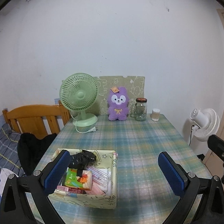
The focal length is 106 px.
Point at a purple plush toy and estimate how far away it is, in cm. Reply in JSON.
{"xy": [118, 107], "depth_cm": 65.9}
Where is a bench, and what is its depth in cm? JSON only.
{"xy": [140, 137], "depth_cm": 51.9}
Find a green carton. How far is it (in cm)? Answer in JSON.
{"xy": [76, 179], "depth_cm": 23.7}
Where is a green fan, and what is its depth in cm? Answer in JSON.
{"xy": [79, 98], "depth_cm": 51.6}
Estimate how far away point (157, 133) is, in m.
0.543
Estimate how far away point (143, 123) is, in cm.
65.0
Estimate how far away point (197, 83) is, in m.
0.658
